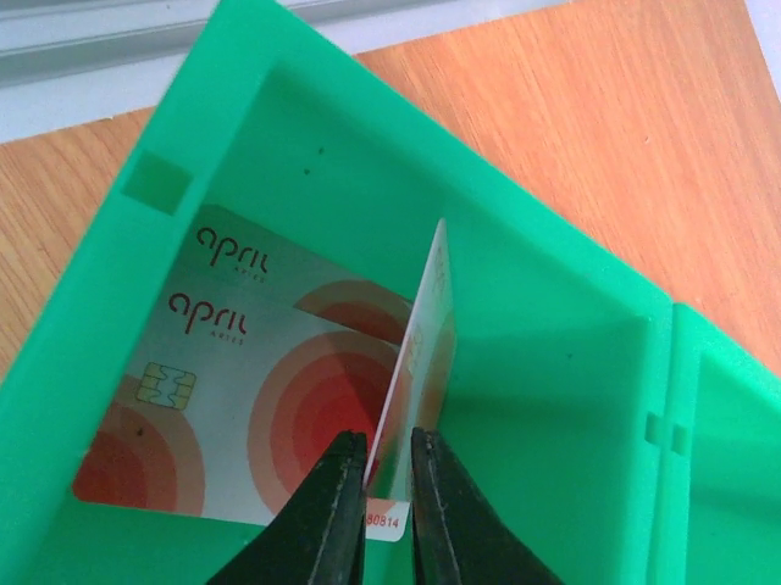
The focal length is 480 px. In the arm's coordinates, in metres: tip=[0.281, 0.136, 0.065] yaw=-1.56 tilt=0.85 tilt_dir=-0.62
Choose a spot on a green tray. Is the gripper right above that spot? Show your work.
Green tray: pixel (625, 421)
Spot straight below the gripper: (312, 439)
Error right in the picture: about 0.049 m
Error up in the picture: about 0.007 m
Picture right, in the arm's axes = (cos(yaw), sin(yaw)) = (cos(-1.56), sin(-1.56)) = (0.011, -1.000)
Picture up, in the arm's axes = (-sin(yaw), cos(yaw)) = (1.000, 0.011)
Move = error right * picture right + error up * picture up = 0.049 * (0.011, -1.000) + 0.007 * (1.000, 0.011) = (0.008, -0.049) m
Goal = tip + move = (0.281, 0.136) + (0.008, -0.049) = (0.289, 0.087) m
Distance to move = sqrt(0.008^2 + (-0.049)^2) = 0.050 m
Lined up (within 0.02 m)? 0.050 >= 0.02, so no
